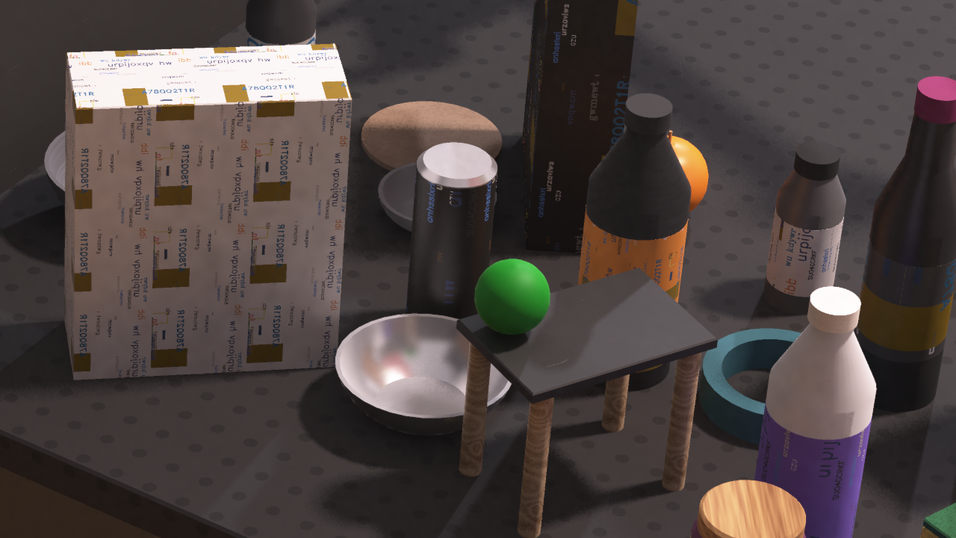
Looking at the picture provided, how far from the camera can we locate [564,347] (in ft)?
6.956

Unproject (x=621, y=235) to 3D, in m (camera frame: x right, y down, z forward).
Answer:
(0.092, -0.021, 2.219)

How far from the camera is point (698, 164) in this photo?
2440mm

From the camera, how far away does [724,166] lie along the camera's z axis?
8.298 ft

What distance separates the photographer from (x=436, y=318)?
227.9cm

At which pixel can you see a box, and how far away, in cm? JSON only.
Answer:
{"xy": [205, 209], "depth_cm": 219.6}

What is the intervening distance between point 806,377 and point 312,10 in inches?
22.30

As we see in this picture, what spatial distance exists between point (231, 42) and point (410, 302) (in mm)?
402

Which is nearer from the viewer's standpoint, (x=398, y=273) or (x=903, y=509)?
(x=903, y=509)

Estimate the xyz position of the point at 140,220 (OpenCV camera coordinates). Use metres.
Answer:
(-0.214, -0.030, 2.192)

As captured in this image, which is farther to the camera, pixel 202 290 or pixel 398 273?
pixel 398 273

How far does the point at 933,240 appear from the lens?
2.213 metres

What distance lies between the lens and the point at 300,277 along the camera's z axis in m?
2.239

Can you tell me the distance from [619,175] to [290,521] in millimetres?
306

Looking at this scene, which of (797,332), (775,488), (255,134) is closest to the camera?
(775,488)

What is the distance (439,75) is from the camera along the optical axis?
8.557ft

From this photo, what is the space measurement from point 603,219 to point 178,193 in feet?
0.894

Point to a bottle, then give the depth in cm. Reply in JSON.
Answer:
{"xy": [806, 229], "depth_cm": 233.6}

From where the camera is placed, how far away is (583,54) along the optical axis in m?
2.330
